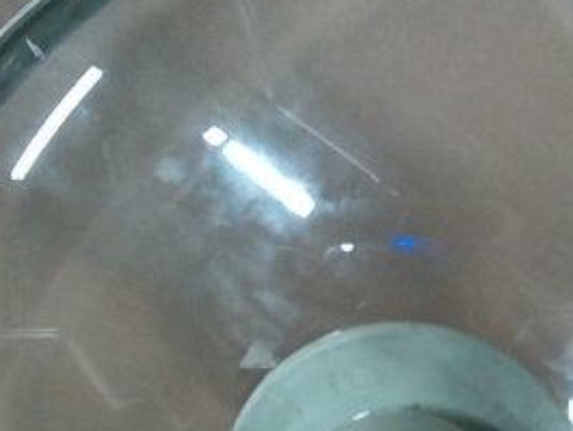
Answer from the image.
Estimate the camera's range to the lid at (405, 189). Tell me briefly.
20.6 cm from the camera.
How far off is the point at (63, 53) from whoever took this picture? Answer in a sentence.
The depth is 21.3 cm.
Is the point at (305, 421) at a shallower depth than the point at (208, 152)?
yes
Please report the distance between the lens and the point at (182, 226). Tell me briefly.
Looks like 22.3 cm.
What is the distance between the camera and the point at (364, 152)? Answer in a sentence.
It's roughly 20.7 cm from the lens.
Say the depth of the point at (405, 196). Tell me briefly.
Depth: 20.6 cm.
